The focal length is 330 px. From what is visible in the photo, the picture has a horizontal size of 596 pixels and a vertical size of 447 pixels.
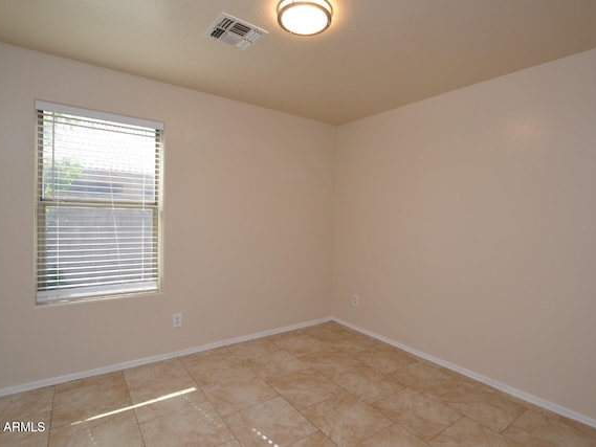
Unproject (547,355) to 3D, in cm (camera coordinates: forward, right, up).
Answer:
(231, 178, -94)

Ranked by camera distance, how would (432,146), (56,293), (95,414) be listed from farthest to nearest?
(432,146) → (56,293) → (95,414)

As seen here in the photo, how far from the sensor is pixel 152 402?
2.31m

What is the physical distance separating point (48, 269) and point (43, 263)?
0.06 meters

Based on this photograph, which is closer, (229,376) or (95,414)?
(95,414)

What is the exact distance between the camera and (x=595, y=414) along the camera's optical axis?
2086 mm

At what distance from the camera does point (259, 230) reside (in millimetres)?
3519

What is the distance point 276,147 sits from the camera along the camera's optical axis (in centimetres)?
360

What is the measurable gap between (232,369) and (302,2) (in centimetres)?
269

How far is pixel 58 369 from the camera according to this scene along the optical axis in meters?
2.54

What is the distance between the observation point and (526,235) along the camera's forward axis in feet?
7.91

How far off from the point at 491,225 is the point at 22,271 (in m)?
3.55

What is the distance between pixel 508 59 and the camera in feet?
7.39

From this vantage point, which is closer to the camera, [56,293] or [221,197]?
[56,293]

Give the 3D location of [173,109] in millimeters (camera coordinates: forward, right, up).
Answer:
(2952, -1103, 1011)

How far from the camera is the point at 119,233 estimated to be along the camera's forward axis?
2829mm

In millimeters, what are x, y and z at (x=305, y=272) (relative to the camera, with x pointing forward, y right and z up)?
(3917, 89, -585)

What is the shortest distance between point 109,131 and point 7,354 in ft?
5.87

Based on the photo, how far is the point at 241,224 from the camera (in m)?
3.39

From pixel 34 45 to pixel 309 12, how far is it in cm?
198

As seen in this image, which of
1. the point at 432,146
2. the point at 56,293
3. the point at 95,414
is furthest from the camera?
the point at 432,146

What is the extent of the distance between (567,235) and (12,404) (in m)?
3.92

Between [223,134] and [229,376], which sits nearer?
[229,376]
